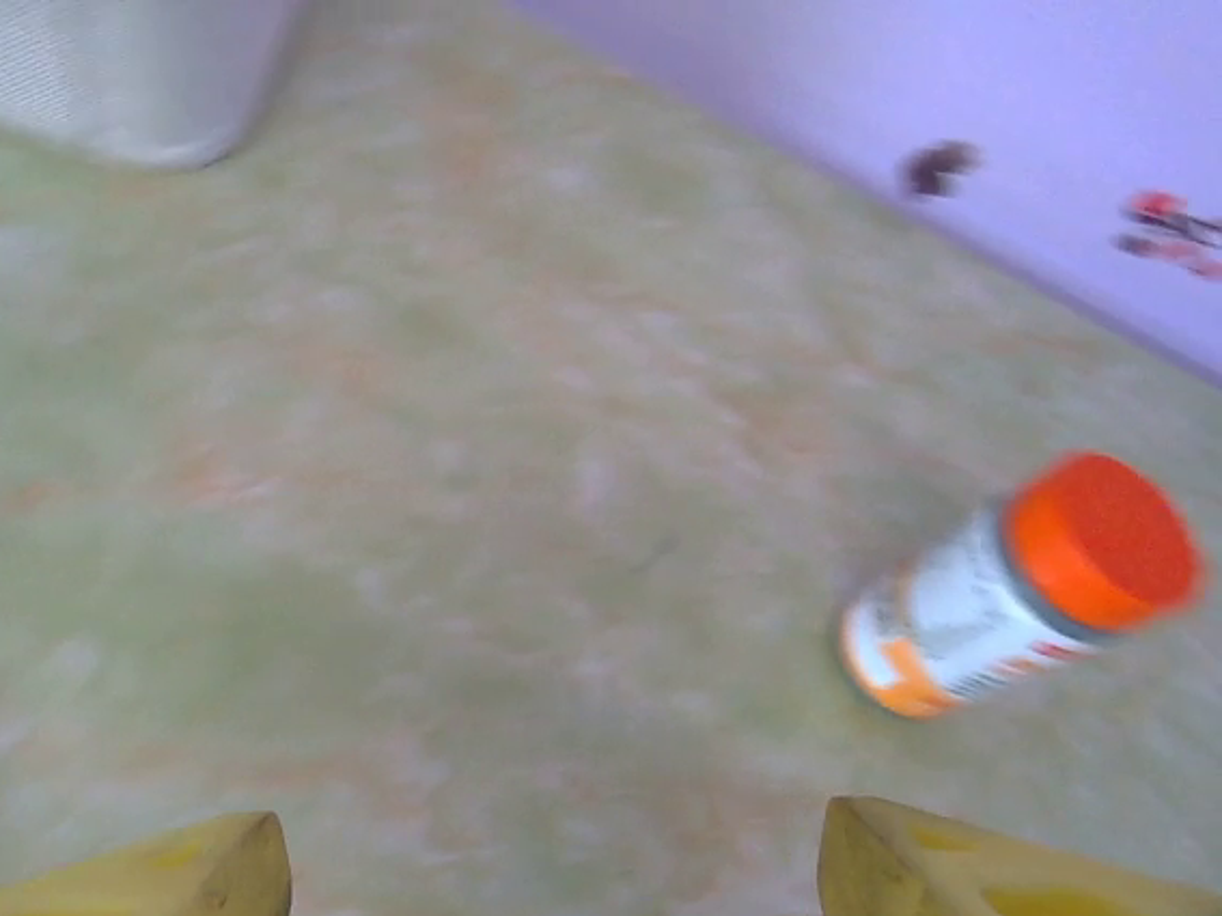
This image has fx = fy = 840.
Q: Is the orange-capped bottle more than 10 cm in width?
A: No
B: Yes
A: A
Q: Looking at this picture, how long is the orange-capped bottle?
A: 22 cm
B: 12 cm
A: B
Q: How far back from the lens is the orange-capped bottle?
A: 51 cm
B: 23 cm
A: B
